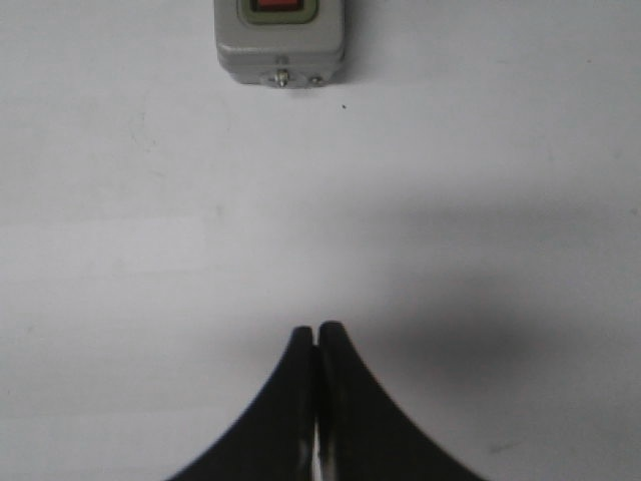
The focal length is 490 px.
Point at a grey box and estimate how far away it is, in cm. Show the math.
Pixel: (292, 55)
Edges: (216, 44), (344, 44)
Size in pixels = 344 − 216 = 128 px
Physical size ≈ 5.8 cm
Distance from the camera = focal length × physical size / size in pixels = 490 × 5.8 / 128 = 22.2 cm
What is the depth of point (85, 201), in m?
0.266
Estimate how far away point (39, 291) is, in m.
0.265
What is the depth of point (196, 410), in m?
0.271
